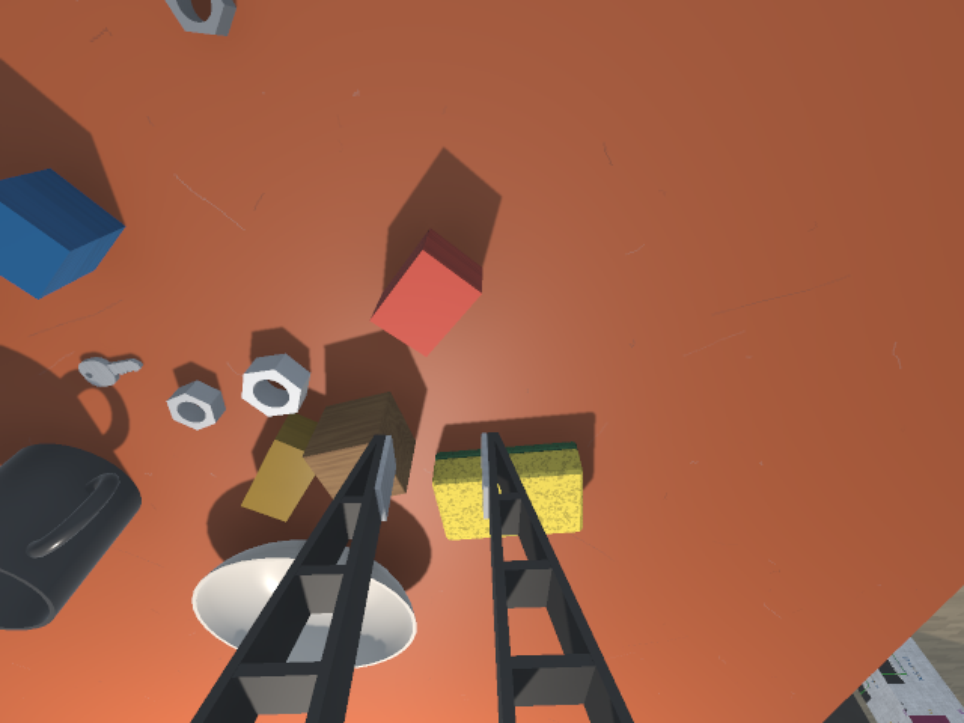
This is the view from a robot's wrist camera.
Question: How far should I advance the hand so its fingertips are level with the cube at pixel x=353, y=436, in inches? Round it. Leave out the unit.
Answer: 4

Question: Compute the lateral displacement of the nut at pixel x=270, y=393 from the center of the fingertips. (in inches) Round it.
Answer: 4 left

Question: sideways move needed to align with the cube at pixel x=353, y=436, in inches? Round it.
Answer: 2 left

